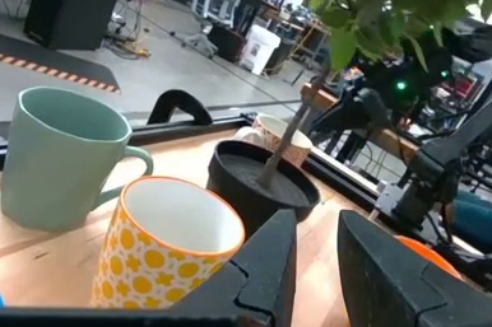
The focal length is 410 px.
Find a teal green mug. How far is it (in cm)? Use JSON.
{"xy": [74, 162], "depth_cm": 31.8}
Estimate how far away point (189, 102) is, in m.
0.69
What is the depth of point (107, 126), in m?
0.36
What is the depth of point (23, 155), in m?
0.31
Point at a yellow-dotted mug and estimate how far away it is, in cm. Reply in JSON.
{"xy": [154, 280], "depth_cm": 24.3}
